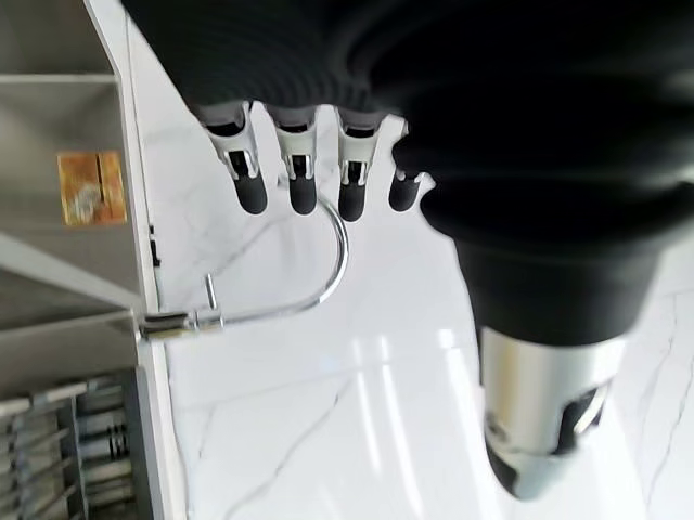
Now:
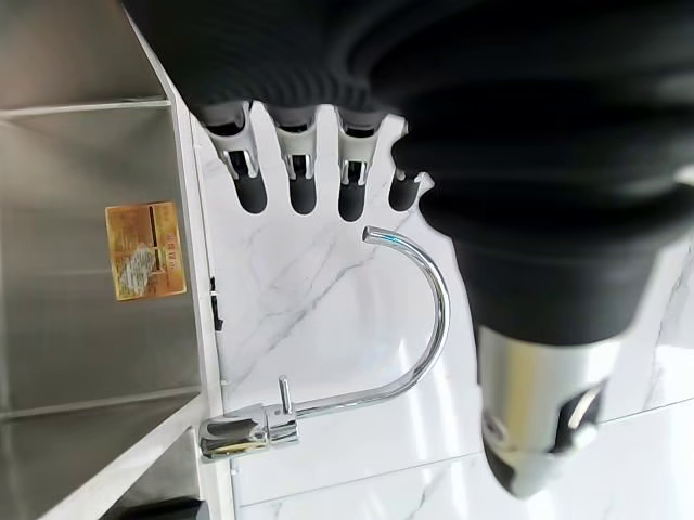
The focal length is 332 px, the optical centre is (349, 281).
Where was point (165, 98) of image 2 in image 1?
[113, 73]
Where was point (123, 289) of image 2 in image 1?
[71, 216]
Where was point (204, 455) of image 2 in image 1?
[142, 337]
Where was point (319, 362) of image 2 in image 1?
[247, 295]
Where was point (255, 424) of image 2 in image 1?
[186, 315]
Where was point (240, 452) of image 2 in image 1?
[173, 336]
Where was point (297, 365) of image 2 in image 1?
[228, 298]
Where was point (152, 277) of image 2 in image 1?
[97, 208]
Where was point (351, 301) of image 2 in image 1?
[274, 247]
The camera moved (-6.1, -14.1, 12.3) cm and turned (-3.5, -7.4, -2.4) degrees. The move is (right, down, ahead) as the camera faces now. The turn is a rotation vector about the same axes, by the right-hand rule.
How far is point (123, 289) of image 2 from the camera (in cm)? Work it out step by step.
In image 1: (71, 216)
Lens distortion: small
With the camera's turn undone = (71, 216) rotated by (3.5, 7.4, 2.4) degrees = (137, 192)
Parallax in y = 192 - 289 = -97 px
Pixels from centre = 192 - 281 = -89 px
Depth = (focal length × move down - pixels from centre × move ahead) / parallax = (332 × (-14.1) - (-89) × 12.3) / (-97) = (-4681.2 - (-1094.7)) / (-97) = -3586.5 / (-97) = 37.0 cm
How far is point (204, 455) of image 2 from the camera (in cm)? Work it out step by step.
In image 1: (142, 337)
Lens distortion: small
With the camera's turn undone = (142, 337) rotated by (3.5, 7.4, 2.4) degrees = (197, 306)
Parallax in y = 306 - 455 = -149 px
Pixels from centre = 306 - 281 = 25 px
Depth = (focal length × move down - pixels from centre × move ahead) / parallax = (332 × (-14.1) - 25 × 12.3) / (-149) = (-4681.2 - 307.5) / (-149) = -4988.7 / (-149) = 33.5 cm
